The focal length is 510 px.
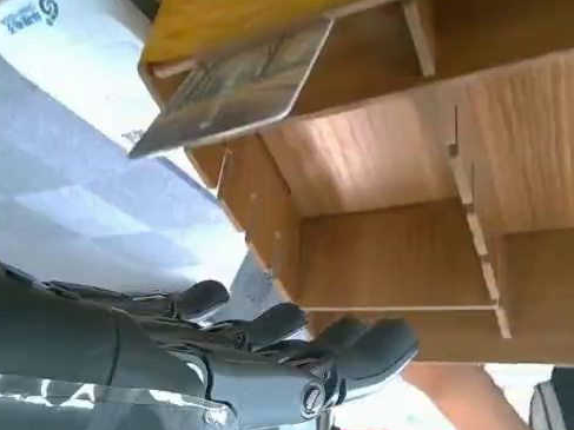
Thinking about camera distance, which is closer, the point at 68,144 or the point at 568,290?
the point at 568,290

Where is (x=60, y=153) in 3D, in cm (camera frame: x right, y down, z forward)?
(-89.5, -24.3, 199.9)

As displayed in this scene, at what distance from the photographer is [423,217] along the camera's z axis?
0.248 metres

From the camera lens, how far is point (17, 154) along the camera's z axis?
2063 millimetres

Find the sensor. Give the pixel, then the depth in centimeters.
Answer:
[77,38], 23.2 centimeters

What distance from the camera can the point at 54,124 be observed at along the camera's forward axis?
1806 mm

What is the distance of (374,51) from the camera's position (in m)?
0.175

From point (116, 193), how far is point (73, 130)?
50.9 centimetres

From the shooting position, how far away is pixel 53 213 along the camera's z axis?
260.8cm

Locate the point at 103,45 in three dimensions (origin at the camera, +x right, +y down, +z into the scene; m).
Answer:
(-0.086, -0.079, 0.234)

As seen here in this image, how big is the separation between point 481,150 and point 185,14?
5.16 inches

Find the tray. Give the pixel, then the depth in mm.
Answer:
(536,137), 210 mm

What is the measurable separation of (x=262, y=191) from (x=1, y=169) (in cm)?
231.9

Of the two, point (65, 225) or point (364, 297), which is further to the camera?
point (65, 225)

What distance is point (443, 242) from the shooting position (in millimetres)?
237

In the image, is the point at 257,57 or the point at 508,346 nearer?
the point at 257,57

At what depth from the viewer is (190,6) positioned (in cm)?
19.2

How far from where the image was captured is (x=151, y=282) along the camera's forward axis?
140.33 inches

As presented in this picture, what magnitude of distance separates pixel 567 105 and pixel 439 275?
0.087m
